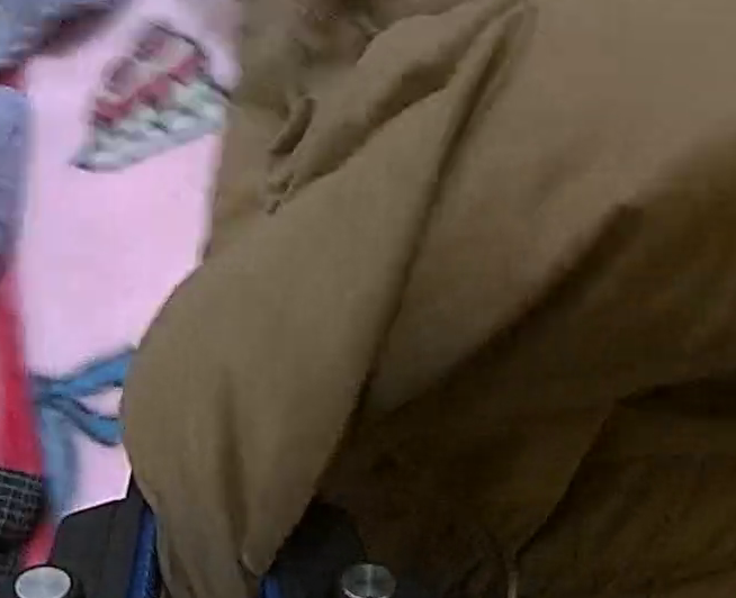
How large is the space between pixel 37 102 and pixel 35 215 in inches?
4.00

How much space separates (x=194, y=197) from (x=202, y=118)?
5.4 cm

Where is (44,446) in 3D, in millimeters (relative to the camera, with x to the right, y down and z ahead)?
(-154, 73, 303)

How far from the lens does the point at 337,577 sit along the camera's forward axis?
0.078 meters

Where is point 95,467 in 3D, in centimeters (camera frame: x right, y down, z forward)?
(-12.3, 7.9, 29.4)

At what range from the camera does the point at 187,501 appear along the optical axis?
0.284 ft

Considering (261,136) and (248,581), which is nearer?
(248,581)

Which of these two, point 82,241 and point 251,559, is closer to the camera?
point 251,559

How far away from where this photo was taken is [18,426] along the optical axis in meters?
0.310

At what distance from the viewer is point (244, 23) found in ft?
0.965

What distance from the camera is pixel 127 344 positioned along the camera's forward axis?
1.051 feet

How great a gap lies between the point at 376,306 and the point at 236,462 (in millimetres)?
27

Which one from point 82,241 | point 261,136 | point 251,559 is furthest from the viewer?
point 82,241

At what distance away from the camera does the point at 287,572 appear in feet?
0.270

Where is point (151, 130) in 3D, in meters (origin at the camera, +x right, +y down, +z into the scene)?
(-0.123, -0.098, 0.379)

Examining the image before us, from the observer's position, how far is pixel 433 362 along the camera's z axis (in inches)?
3.87

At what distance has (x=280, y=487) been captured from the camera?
0.271 feet

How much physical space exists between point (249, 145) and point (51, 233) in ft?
0.537

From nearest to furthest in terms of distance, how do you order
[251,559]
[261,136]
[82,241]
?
[251,559]
[261,136]
[82,241]

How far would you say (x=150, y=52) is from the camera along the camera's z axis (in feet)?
1.353

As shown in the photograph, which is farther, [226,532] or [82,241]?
[82,241]

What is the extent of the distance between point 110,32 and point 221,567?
1.456ft

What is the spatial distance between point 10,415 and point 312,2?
249 millimetres
